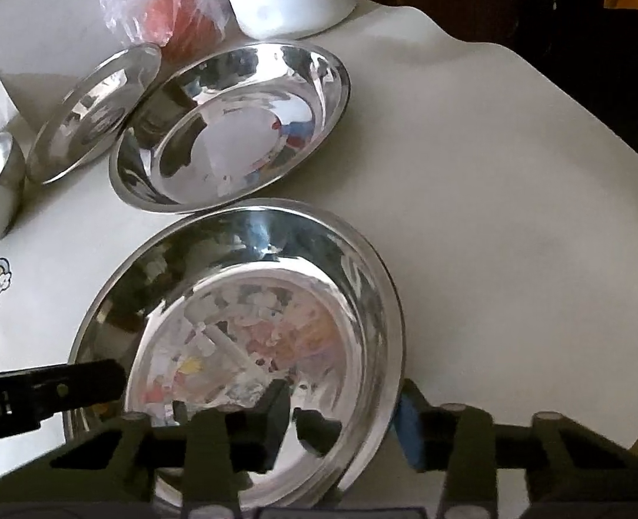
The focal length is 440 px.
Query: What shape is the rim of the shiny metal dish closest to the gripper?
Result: Its rim is round.
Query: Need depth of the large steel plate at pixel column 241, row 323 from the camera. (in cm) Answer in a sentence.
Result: That's 18.5 centimetres.
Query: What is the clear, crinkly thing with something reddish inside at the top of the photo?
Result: A plastic bag
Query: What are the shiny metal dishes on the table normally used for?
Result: Holding or serving food
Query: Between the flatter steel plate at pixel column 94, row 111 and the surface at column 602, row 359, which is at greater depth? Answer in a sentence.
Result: The flatter steel plate at pixel column 94, row 111 is the farther one.
